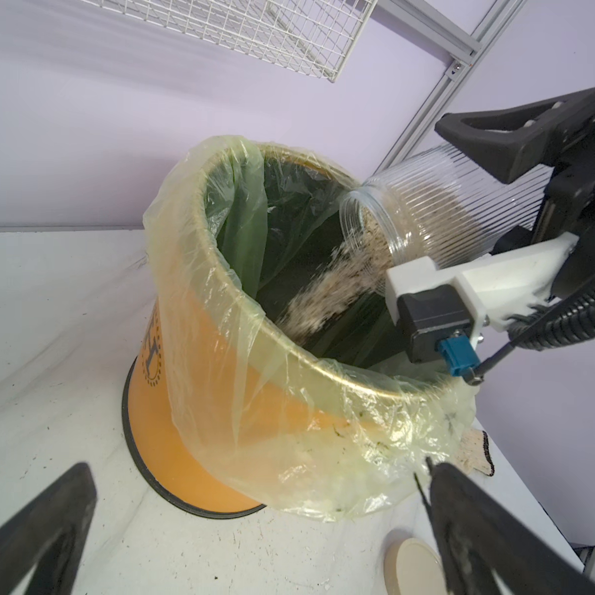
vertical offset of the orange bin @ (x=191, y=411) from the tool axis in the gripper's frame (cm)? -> Move the gripper 5 cm down.
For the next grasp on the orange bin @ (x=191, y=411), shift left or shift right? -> Should be left.
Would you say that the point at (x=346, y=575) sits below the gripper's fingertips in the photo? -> Yes.
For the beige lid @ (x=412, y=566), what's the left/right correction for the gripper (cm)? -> Close to 17 cm right.
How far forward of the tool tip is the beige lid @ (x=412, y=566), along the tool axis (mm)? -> Roughly 152 mm.
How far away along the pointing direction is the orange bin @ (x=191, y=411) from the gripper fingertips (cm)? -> 8 cm ahead.
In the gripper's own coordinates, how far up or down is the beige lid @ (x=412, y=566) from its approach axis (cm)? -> You'd move 36 cm down.
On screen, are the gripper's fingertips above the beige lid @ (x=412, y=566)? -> Yes.
